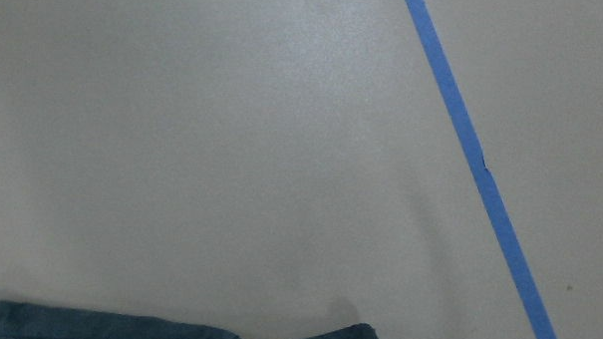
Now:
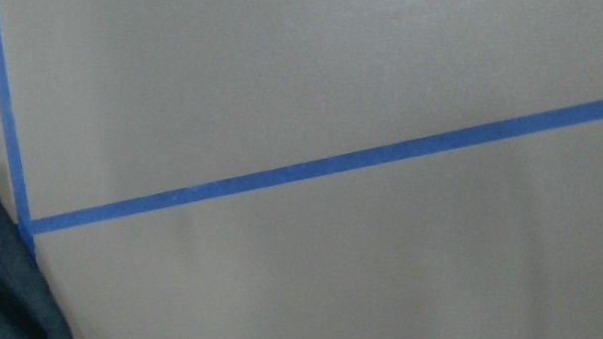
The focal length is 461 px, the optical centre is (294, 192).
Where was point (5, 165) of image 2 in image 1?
out of view
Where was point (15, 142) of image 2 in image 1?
out of view
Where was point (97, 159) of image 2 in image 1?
out of view
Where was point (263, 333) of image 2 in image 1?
out of view
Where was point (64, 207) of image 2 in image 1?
out of view
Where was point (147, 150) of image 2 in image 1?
out of view
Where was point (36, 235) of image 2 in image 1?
out of view
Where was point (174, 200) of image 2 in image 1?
out of view
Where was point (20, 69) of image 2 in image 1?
out of view
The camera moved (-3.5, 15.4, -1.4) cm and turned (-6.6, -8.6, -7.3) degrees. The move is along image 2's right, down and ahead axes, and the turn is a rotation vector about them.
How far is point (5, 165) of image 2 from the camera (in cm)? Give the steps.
Same point in image 1: out of view, so can't triangulate
Depth by eye ~ 31.5 cm
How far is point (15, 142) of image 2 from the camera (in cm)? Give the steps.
Same point in image 1: out of view, so can't triangulate
Depth by eye ~ 31.5 cm
